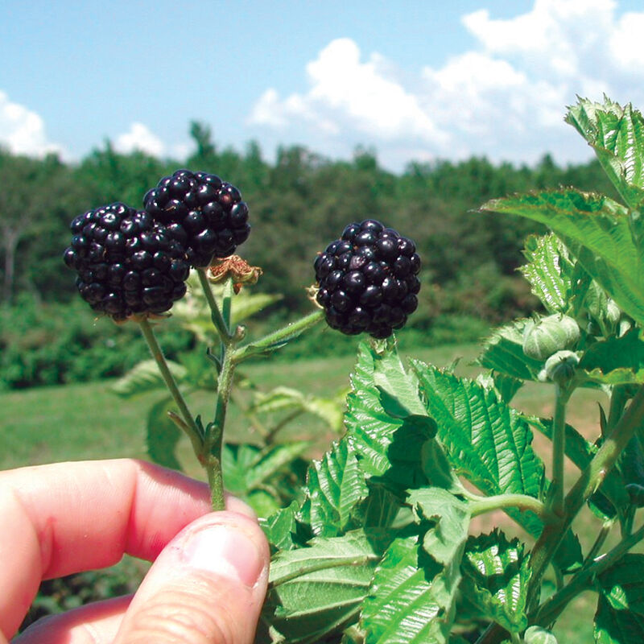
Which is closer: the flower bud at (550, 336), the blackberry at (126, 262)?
flower bud

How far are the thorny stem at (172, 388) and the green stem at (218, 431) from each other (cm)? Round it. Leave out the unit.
1

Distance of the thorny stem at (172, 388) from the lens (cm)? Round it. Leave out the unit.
20

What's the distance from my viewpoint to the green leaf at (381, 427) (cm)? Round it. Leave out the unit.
20

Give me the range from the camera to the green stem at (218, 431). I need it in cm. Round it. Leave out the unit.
20

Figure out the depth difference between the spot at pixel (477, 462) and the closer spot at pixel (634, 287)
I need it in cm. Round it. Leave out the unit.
3

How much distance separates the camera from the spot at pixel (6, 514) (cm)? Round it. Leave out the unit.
25

